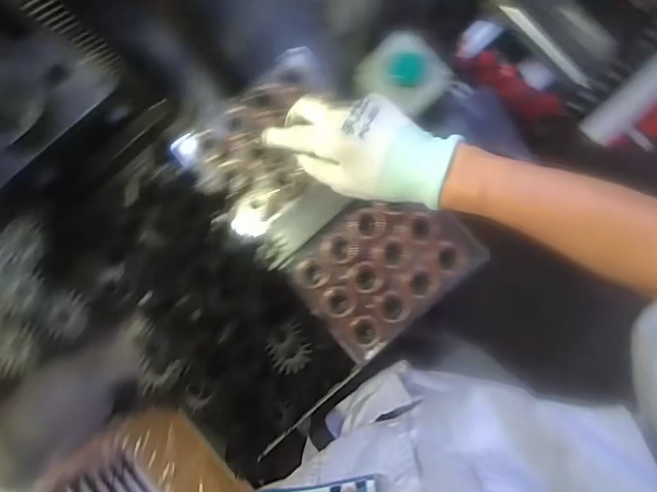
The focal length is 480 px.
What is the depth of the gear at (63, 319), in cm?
52.2
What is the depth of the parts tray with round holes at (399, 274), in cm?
58.6
